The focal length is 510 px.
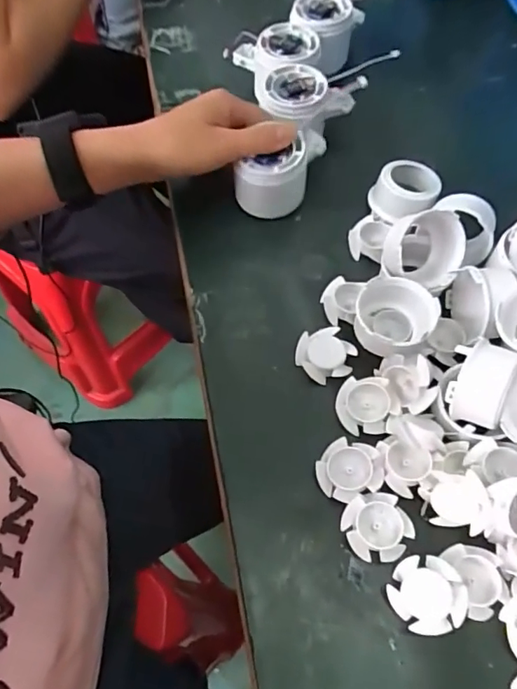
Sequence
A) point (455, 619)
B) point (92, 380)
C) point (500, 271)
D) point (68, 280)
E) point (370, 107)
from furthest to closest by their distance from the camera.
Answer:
point (92, 380) > point (68, 280) > point (370, 107) > point (500, 271) > point (455, 619)

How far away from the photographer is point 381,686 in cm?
27.4

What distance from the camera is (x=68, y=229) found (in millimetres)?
681

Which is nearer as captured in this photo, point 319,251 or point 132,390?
point 319,251

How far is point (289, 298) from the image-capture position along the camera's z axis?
414 millimetres

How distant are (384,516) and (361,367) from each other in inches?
4.01

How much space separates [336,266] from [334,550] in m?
0.216

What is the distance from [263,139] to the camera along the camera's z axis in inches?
15.49

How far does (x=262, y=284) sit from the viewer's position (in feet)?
1.387

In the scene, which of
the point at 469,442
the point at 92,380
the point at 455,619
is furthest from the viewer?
the point at 92,380

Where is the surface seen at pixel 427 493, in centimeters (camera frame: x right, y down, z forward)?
(10.5, 9.3, 31.7)

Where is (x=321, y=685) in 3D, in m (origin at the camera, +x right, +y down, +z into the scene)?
(0.036, 0.194, 0.276)

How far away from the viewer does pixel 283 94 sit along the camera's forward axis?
0.445 meters

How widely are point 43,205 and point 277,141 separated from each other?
0.184 metres

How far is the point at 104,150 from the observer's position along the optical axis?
37.3 cm

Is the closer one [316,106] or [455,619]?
[455,619]

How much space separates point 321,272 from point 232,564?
0.611 m

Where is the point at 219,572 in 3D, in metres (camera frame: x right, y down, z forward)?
(-0.070, 0.410, 0.880)

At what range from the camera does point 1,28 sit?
499 mm

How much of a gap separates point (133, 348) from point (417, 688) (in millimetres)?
840

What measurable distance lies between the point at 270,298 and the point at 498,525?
22.6 centimetres

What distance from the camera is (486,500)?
296mm
